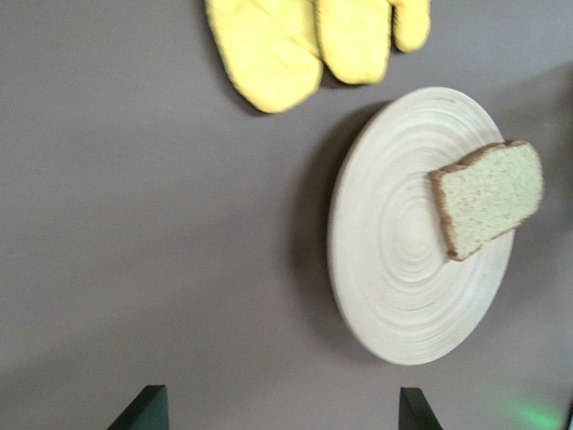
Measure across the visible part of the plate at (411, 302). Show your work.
Actual size ≈ 29.9 cm
Edges: (420, 89), (420, 363)
Apparent size = 363 − 89 = 274 px
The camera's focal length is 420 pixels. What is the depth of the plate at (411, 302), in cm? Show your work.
Distance = focal length × actual size ÷ apparent size = 420 × 29.9 ÷ 274 = 45.8 cm
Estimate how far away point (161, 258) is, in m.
0.33
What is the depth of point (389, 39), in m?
0.42
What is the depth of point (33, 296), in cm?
28.4
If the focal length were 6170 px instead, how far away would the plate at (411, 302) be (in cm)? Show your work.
Distance = focal length × actual size ÷ apparent size = 6170 × 29.9 ÷ 274 = 673.3 cm
